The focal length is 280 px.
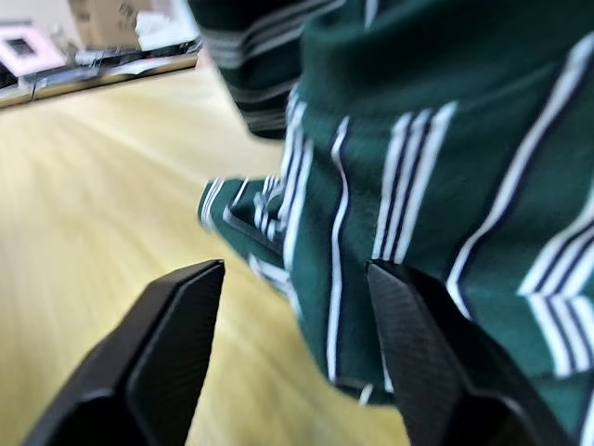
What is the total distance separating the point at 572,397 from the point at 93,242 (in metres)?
0.232

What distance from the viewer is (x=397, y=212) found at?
94 mm

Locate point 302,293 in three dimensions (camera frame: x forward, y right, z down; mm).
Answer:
(106, 2, 20)

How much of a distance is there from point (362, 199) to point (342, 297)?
36 mm

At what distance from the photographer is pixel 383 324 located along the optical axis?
8.4 centimetres

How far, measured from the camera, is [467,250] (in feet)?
0.302

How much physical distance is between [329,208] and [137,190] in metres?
0.186

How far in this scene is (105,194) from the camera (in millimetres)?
225

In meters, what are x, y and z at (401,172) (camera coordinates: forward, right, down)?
(0.088, 0.032, -0.021)

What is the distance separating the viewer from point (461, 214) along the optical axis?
8.6cm

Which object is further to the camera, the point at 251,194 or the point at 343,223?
the point at 251,194

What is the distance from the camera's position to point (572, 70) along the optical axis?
0.200 feet

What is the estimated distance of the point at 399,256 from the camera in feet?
0.326

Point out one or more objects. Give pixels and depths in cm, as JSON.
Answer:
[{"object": "striped cloth", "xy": [445, 150], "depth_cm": 8.1}]

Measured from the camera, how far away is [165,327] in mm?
61

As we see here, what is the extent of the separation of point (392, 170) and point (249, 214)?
0.100 metres

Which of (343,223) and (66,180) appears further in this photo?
(66,180)

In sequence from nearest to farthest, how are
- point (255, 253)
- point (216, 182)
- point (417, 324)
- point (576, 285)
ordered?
point (417, 324), point (576, 285), point (255, 253), point (216, 182)
